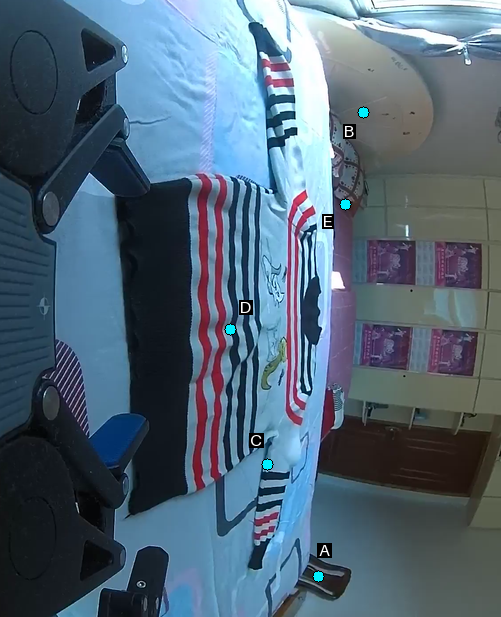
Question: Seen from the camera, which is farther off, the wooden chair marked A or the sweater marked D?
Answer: The wooden chair

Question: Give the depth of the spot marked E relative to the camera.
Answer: 7.2 feet

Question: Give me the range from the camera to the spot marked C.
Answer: 2.0 feet

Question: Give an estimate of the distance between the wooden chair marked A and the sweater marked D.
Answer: 9.4 feet

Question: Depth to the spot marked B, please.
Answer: 5.3 feet

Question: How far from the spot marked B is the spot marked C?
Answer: 6.1 feet

